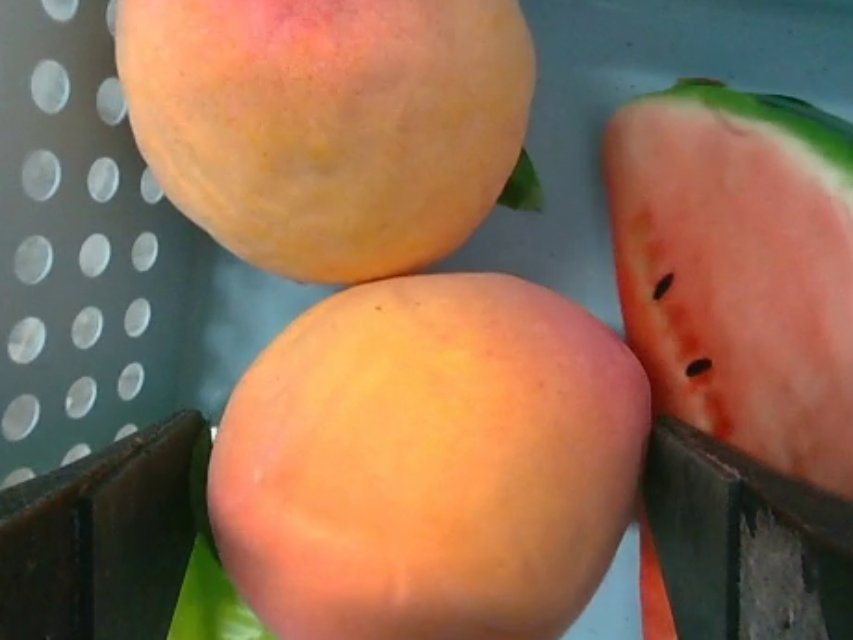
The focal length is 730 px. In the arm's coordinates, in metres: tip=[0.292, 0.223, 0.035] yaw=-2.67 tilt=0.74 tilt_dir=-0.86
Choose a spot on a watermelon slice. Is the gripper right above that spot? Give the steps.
Watermelon slice: pixel (827, 312)
Going straight down, the gripper lands at: (436, 422)
Gap right in the image ≈ 0.066 m
Gap up in the image ≈ 0.027 m
Image right, in the arm's axes = (cos(yaw), sin(yaw)) = (cos(-2.67), sin(-2.67)) = (-0.891, -0.454)
Image up, in the arm's axes = (-sin(yaw), cos(yaw)) = (0.454, -0.891)
Move = gap right * image right + gap up * image up = 0.066 * (-0.891, -0.454) + 0.027 * (0.454, -0.891) = (-0.047, -0.054) m
Target = tip + move = (0.292, 0.223) + (-0.047, -0.054) = (0.245, 0.169) m
Length of the move = sqrt((-0.047)^2 + (-0.054)^2) = 0.072 m
Lined up (within 0.02 m)? 0.072 >= 0.02, so no
